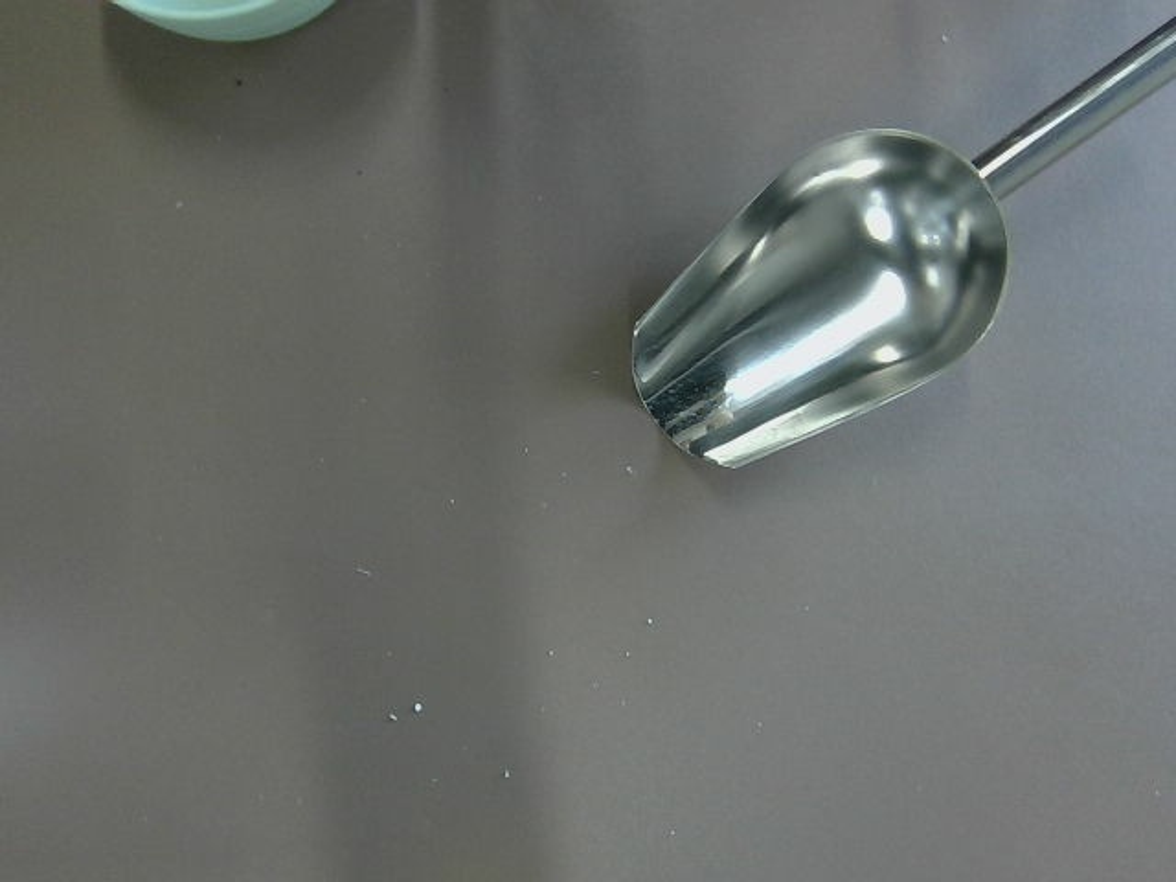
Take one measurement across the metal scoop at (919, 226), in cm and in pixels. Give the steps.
Actual size ≈ 8.6 cm
Edges: (851, 135), (990, 320)
Size in the image = √((990 − 851)² + (320 − 135)²) = 231 px
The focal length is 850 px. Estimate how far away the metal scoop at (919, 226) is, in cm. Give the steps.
Depth = focal length × actual size / size in the image = 850 × 8.6 / 231 = 31.6 cm
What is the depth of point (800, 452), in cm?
35.2
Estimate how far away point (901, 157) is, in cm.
31.7
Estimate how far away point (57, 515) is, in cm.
35.6
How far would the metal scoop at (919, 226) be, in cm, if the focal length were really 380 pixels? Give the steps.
Depth = focal length × actual size / size in the image = 380 × 8.6 / 231 = 14.1 cm
